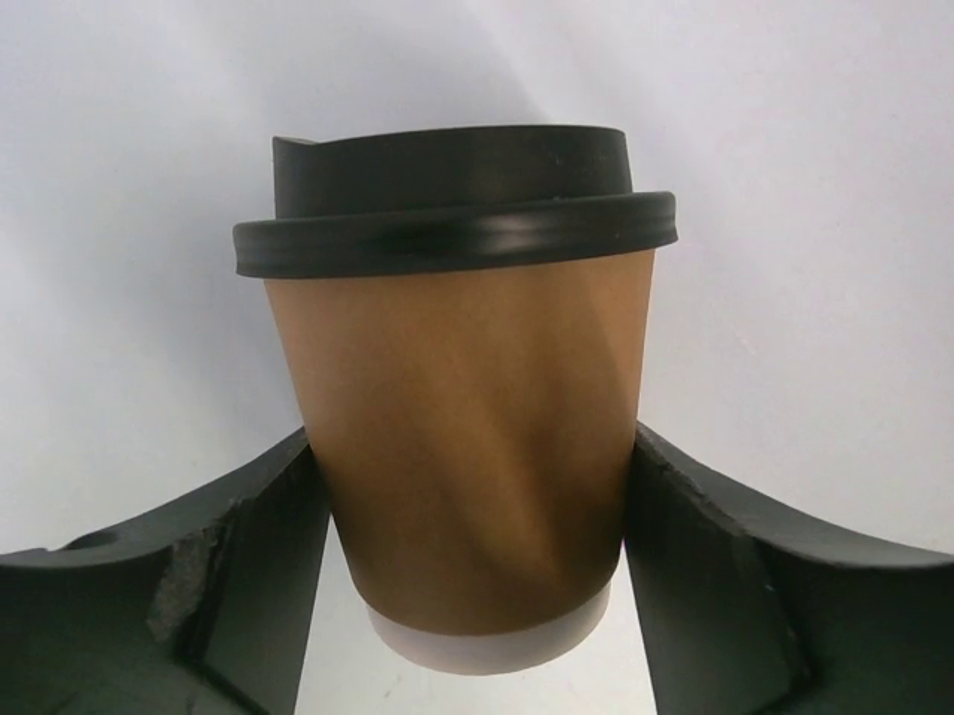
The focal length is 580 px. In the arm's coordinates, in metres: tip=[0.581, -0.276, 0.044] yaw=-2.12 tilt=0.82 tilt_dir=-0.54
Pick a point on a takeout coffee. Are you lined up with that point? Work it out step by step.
Takeout coffee: at (464, 432)
Where the gripper would land, going straight down: (477, 421)
Gap right in the image ~ -0.001 m
Gap up in the image ~ 0.008 m
Image right, in the arm's axes = (cos(yaw), sin(yaw)) = (cos(-2.12), sin(-2.12)) = (-0.522, -0.853)
Image up, in the arm's axes = (-sin(yaw), cos(yaw)) = (0.853, -0.522)
Move = gap right * image right + gap up * image up = -0.001 * (-0.522, -0.853) + 0.008 * (0.853, -0.522) = (0.007, -0.003) m
Goal = tip + move = (0.581, -0.276) + (0.007, -0.003) = (0.588, -0.279) m
Distance to move = sqrt(0.007**2 + (-0.003)**2) = 0.008 m
Lined up (within 0.02 m)? 0.008 < 0.02, so yes
